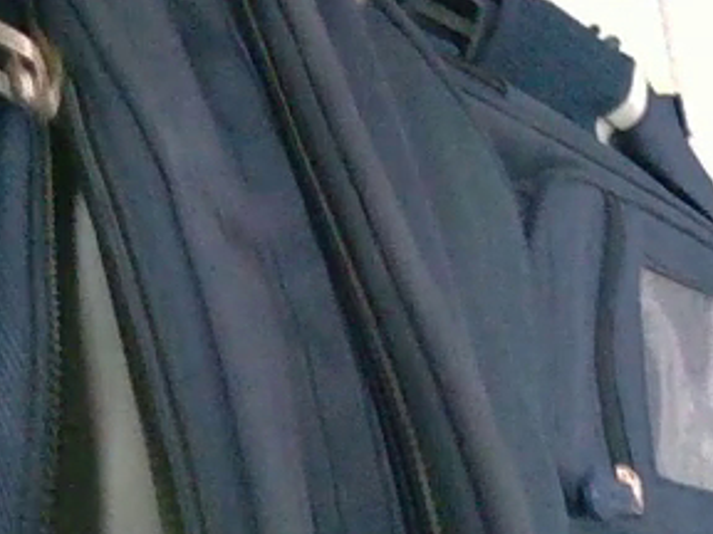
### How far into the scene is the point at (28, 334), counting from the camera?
11 centimetres.

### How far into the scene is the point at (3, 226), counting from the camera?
12 centimetres.

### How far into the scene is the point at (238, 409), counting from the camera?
10 centimetres.

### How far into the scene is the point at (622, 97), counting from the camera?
36 centimetres.

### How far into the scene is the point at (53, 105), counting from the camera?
13 centimetres.

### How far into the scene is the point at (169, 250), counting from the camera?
11 centimetres.

